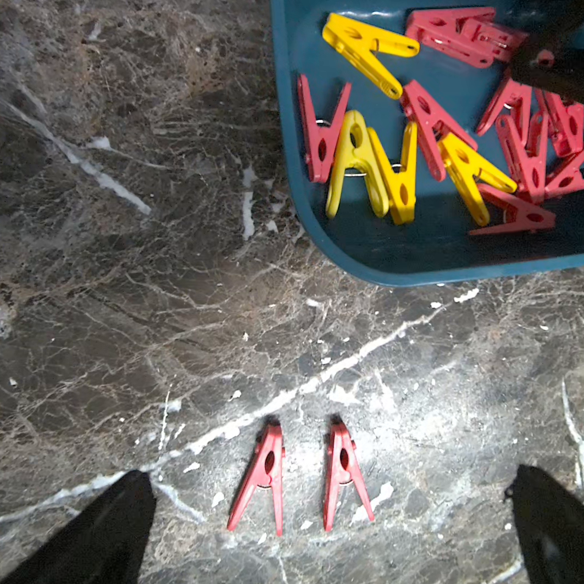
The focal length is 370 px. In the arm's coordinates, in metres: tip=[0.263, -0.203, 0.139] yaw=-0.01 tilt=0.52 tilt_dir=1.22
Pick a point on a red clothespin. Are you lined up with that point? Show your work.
Red clothespin: at (265, 472)
Spot straight below the gripper: (287, 371)
Offset right in the image ~ -0.014 m
Offset up in the image ~ -0.049 m
Image right, in the arm's axes = (cos(yaw), sin(yaw)) = (cos(-0.01), sin(-0.01)) = (1.000, -0.010)
Image up, in the arm's axes = (-sin(yaw), cos(yaw)) = (0.010, 1.000)
Move = offset right * image right + offset up * image up = -0.014 * (1.000, -0.010) + (-0.049) * (0.010, 1.000) = (-0.014, -0.049) m
Target = tip + move = (0.263, -0.203) + (-0.014, -0.049) = (0.249, -0.252) m
Length of the move = sqrt((-0.014)**2 + (-0.049)**2) = 0.051 m
Lined up (within 0.02 m)? 0.051 >= 0.02, so no
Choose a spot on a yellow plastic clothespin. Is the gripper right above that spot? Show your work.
Yellow plastic clothespin: at (349, 35)
Spot straight below the gripper: (287, 371)
Offset right in the image ~ 0.034 m
Offset up in the image ~ 0.181 m
Image right, in the arm's axes = (cos(yaw), sin(yaw)) = (cos(-0.01), sin(-0.01)) = (1.000, -0.010)
Image up, in the arm's axes = (-sin(yaw), cos(yaw)) = (0.010, 1.000)
Move = offset right * image right + offset up * image up = 0.034 * (1.000, -0.010) + 0.181 * (0.010, 1.000) = (0.036, 0.181) m
Target = tip + move = (0.263, -0.203) + (0.036, 0.181) = (0.299, -0.022) m
Length of the move = sqrt(0.036**2 + 0.181**2) = 0.185 m
Lined up (within 0.02 m)? 0.185 >= 0.02, so no
